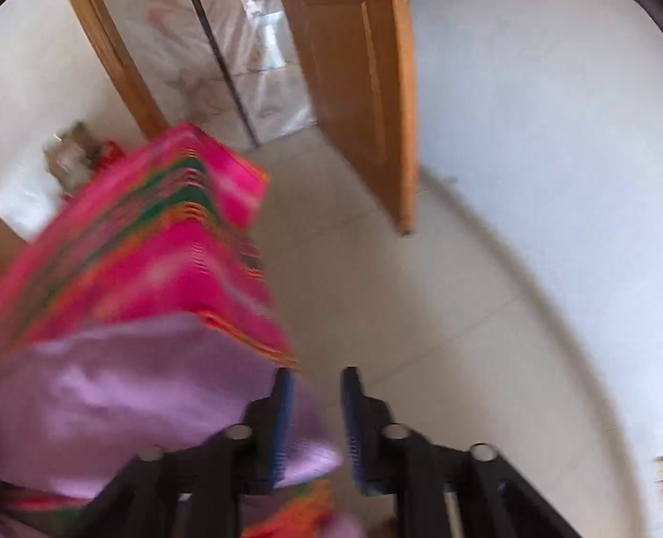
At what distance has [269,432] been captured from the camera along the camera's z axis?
70 mm

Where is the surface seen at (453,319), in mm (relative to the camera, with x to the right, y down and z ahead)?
(373, 146, 823)

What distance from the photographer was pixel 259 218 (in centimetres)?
122.8

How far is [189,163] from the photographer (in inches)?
12.01

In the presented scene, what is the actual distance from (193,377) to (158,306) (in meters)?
0.073

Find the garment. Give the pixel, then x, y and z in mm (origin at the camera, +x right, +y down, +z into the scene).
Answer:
[122,394], at (-136, 78, 140)

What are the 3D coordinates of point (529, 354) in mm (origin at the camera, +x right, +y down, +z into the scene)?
(608, 242, 708)

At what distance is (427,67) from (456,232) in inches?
23.91

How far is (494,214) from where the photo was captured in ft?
2.813

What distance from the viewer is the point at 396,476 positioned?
0.059 metres

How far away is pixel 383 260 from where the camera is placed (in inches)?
38.91

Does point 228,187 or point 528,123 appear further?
point 528,123

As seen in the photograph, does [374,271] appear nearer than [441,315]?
No

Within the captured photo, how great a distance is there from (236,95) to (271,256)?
957 mm

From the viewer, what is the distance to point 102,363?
5.81 inches

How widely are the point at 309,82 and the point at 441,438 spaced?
1.601 metres

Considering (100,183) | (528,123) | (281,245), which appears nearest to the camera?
(100,183)

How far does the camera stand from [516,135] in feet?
1.968
